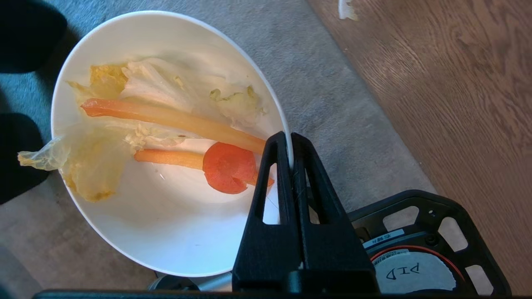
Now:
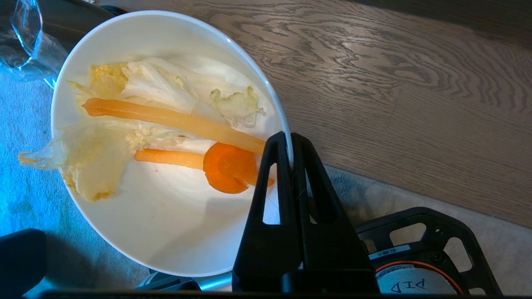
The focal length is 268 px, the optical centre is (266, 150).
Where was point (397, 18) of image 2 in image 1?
out of view
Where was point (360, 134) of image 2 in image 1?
[429, 100]
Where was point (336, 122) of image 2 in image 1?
[409, 79]
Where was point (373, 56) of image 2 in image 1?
[480, 19]
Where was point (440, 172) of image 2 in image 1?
[490, 162]
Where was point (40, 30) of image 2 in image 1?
out of view
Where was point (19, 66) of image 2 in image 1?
out of view
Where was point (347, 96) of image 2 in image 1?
[433, 55]
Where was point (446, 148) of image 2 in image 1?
[507, 140]
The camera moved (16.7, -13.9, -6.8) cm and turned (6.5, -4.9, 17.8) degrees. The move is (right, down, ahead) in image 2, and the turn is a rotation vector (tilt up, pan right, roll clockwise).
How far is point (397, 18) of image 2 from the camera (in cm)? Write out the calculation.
Same point in image 1: out of view, so can't triangulate
Depth by eye ≈ 64.6 cm
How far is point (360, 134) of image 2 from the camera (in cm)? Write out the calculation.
Same point in image 1: (429, 100)
Lens distortion: small
Without the rotation = (429, 100) rotated by (-6.5, 4.9, -17.8) degrees = (437, 77)
Disparity in x = 437 - 360 = 77 px
Pixels from centre = 437 - 266 = 171 px
Depth = (focal length · move right - pixels from centre · move ahead) / disparity = (268 · 16.7 - 171 · (-6.8)) / 77 = (4475.6 - (-1162.8)) / 77 = 5638.4 / 77 = 73.2 cm
